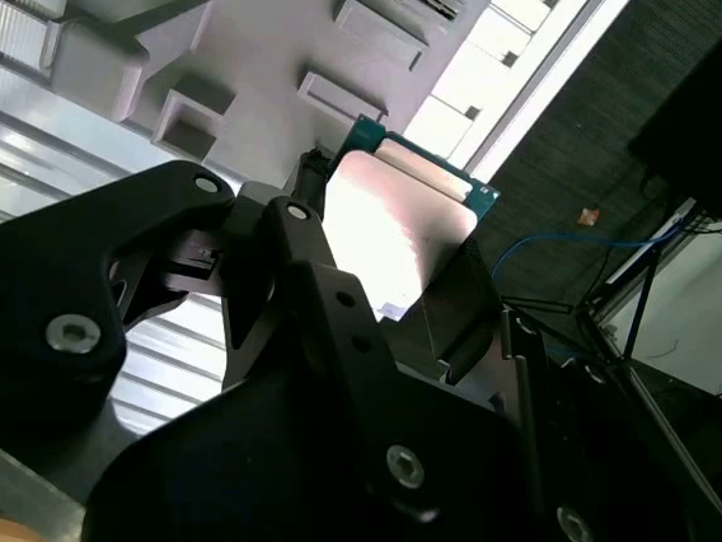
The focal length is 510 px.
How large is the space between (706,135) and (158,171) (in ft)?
3.94

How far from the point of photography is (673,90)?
44.69 inches

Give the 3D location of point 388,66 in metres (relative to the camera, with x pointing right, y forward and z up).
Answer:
(0.017, 0.305, 0.125)

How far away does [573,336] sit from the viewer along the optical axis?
141.7 centimetres

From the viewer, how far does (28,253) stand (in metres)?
0.07

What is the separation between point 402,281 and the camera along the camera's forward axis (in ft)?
0.52

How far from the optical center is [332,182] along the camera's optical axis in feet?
0.49

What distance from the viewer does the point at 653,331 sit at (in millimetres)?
1346

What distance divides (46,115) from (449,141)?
270 mm

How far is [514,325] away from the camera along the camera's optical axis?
123 mm

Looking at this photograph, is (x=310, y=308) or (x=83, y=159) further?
(x=83, y=159)

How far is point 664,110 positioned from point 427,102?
1060 millimetres

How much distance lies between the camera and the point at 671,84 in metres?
1.12

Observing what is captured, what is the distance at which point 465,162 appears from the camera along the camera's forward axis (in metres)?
0.35

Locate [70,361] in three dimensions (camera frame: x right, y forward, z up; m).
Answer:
(-0.036, 0.060, -0.011)

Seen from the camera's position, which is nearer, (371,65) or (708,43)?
(371,65)

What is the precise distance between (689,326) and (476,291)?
4.808ft

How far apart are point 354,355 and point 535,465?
0.03 m

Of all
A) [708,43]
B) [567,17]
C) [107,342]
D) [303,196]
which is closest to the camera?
[107,342]

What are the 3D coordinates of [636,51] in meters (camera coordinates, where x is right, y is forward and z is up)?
(0.597, 1.091, 0.476)

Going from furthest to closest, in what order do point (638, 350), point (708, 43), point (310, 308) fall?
point (638, 350) > point (708, 43) > point (310, 308)

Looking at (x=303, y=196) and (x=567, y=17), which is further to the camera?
(x=567, y=17)

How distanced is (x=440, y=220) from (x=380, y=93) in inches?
7.37
